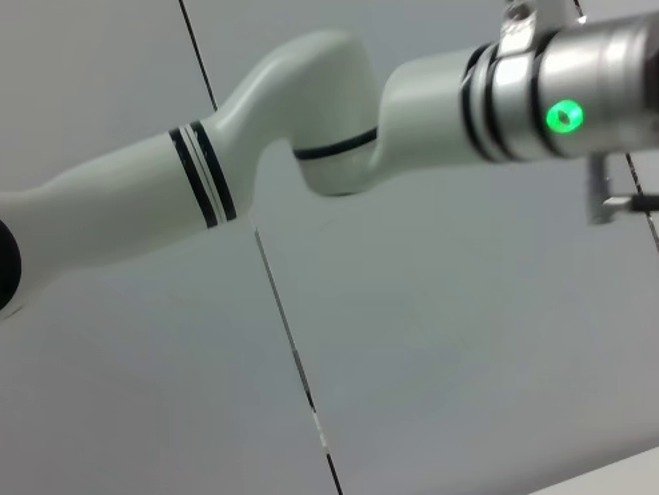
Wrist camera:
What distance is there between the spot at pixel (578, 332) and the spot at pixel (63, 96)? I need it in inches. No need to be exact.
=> 22 inches
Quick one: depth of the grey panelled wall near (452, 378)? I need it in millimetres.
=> 822 millimetres
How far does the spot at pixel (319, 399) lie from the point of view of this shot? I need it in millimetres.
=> 805 millimetres
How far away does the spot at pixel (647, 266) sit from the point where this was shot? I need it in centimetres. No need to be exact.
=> 85 centimetres
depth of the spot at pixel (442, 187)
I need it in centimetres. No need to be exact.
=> 83 centimetres
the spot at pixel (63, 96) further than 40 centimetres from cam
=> Yes
